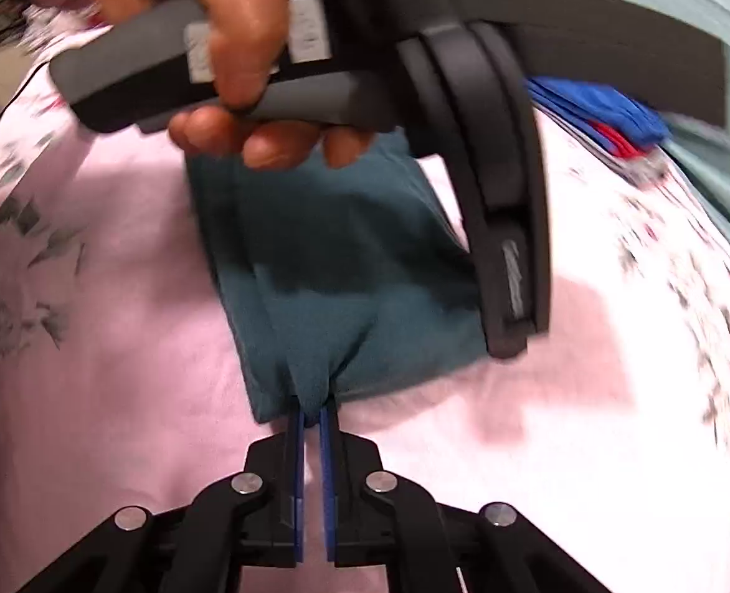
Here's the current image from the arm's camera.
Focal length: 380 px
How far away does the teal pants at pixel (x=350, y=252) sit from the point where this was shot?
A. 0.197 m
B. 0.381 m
A. 0.197 m
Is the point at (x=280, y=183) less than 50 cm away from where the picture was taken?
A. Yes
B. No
A. Yes
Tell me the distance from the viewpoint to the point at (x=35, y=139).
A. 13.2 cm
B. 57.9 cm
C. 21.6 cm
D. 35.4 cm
C. 21.6 cm
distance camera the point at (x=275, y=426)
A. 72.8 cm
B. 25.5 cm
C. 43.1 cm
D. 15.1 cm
D. 15.1 cm
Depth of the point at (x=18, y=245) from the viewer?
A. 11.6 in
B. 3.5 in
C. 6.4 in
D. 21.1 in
C. 6.4 in
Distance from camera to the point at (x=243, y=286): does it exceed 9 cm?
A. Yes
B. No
A. Yes
